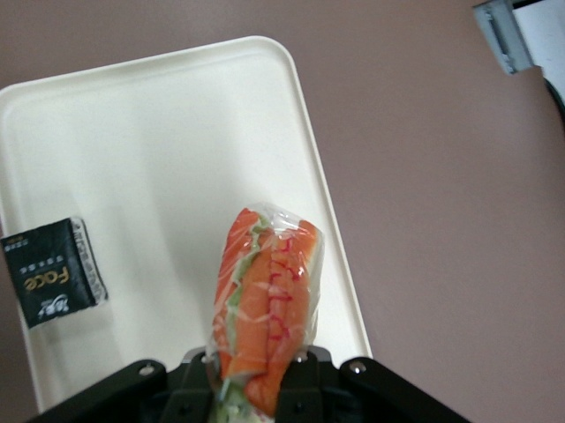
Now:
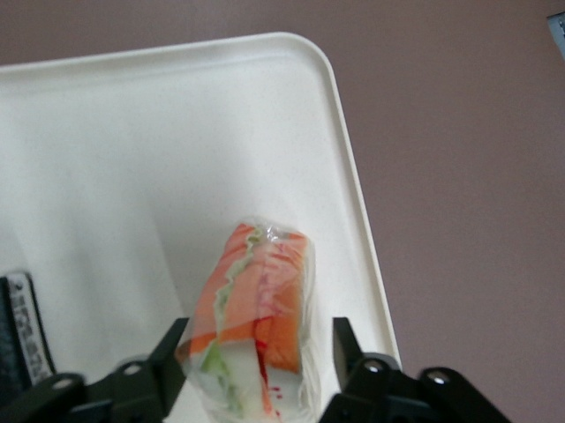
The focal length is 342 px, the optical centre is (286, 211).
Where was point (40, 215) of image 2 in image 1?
[87, 179]
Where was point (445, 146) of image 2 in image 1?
[387, 116]
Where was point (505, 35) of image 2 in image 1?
[437, 24]
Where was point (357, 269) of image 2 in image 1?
[317, 212]
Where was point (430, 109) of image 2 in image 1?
[374, 88]
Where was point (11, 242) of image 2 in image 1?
[69, 198]
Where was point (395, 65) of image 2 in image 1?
[345, 55]
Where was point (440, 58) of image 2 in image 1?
[382, 47]
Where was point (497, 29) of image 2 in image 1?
[430, 20]
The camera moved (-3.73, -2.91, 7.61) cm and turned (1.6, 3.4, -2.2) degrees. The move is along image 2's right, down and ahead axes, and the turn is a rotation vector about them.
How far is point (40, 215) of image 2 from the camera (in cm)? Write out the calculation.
Match in image 1: (87, 179)
Lens distortion: small
Corrected for the turn = (87, 179) rotated by (-1.6, -3.4, 2.2) degrees = (61, 179)
Parallax in y = 179 - 215 = -36 px
Pixels from centre = 179 - 211 = -32 px
Depth = (focal length * move down - pixels from centre * move ahead) / parallax = (342 * (-2.91) - (-32) * 7.61) / (-36) = (-995.22 - (-243.52)) / (-36) = -751.7 / (-36) = 20.9 cm
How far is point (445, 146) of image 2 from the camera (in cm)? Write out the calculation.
Match in image 1: (387, 116)
Lens distortion: small
Corrected for the turn = (387, 116) rotated by (-1.6, -3.4, 2.2) degrees = (368, 131)
Parallax in x = 368 - 445 = -77 px
Pixels from centre = 368 - 286 = 82 px
Depth = (focal length * move right - pixels from centre * move ahead) / parallax = (342 * (-3.73) - 82 * 7.61) / (-77) = (-1275.66 - 624.02) / (-77) = -1899.68 / (-77) = 24.7 cm
